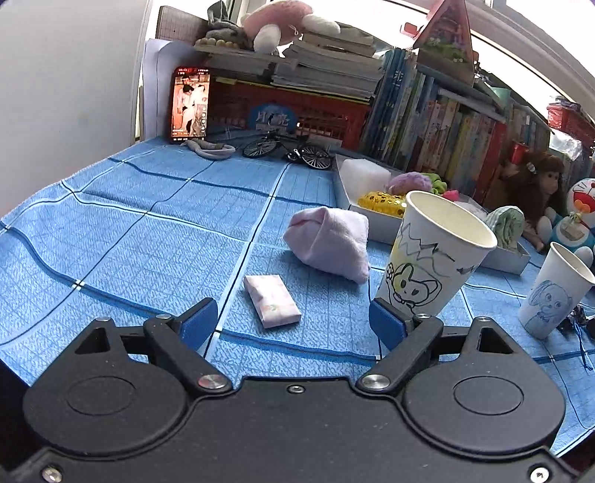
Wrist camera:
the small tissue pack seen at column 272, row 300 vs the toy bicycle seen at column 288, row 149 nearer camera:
small tissue pack
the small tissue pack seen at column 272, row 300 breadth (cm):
2.6
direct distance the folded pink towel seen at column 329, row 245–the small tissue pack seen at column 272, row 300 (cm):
6.3
